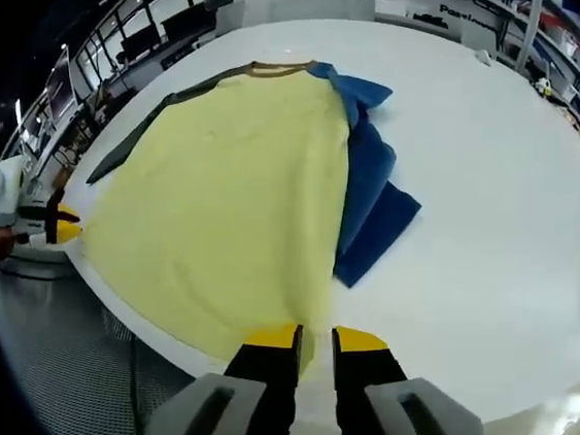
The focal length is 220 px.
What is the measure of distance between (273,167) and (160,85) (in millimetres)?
608

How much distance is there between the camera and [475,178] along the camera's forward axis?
0.538ft

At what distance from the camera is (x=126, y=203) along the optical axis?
0.23m

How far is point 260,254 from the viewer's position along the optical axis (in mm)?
161

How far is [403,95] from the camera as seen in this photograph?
248 mm

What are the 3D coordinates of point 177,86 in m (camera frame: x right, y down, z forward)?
(-0.291, -0.330, 0.420)

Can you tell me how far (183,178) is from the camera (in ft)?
0.72

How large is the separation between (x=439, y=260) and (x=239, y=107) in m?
0.29

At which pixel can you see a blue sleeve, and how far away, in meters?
(372, 186), 0.158 meters

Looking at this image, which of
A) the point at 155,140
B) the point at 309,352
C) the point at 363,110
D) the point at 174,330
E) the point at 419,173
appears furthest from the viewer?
the point at 155,140

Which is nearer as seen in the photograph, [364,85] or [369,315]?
[369,315]

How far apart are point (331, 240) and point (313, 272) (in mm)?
26

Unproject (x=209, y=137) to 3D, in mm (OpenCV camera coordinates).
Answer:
(-103, -101, 249)

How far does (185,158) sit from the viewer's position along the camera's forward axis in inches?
9.39

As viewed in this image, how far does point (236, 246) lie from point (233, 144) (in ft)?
0.40

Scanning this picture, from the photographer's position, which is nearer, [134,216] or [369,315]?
[369,315]

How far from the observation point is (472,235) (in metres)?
0.14

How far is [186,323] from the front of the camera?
143 mm
